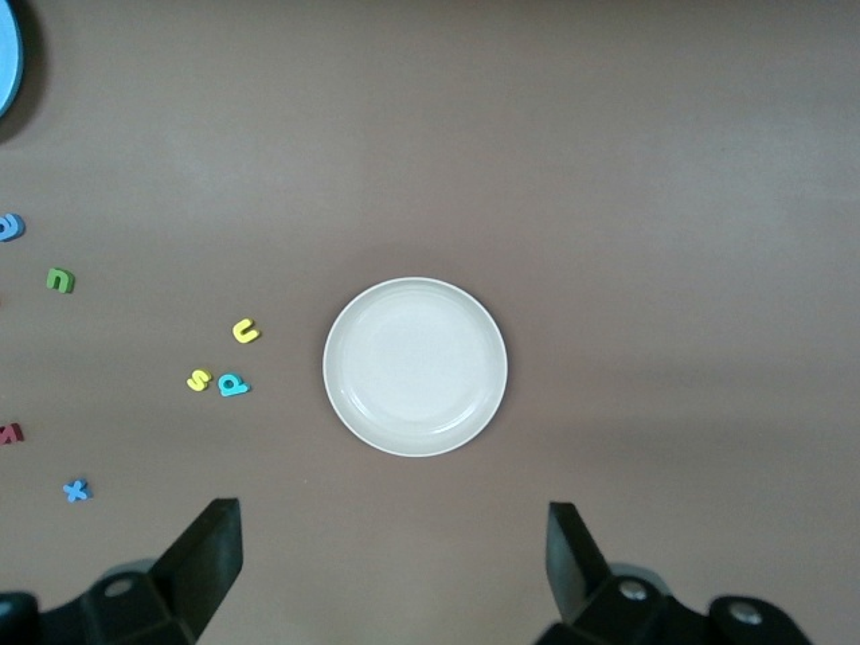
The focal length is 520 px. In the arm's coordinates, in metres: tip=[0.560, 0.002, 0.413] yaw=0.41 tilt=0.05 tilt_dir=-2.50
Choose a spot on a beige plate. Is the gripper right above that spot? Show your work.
Beige plate: pixel (415, 366)
Where the gripper would land: (438, 331)
Gap right in the image ~ -0.026 m
Gap up in the image ~ -0.039 m
Image right, in the arm's axes = (cos(yaw), sin(yaw)) = (cos(0.41), sin(0.41)) = (0.917, 0.399)
Image up, in the arm's axes = (-sin(yaw), cos(yaw)) = (-0.399, 0.917)
Move = gap right * image right + gap up * image up = -0.026 * (0.917, 0.399) + (-0.039) * (-0.399, 0.917) = (-0.008, -0.046) m
Goal = tip + move = (0.560, 0.002) + (-0.008, -0.046) = (0.552, -0.044) m
Length of the move = sqrt((-0.008)**2 + (-0.046)**2) = 0.047 m
Lined up (within 0.02 m)? 0.047 >= 0.02, so no
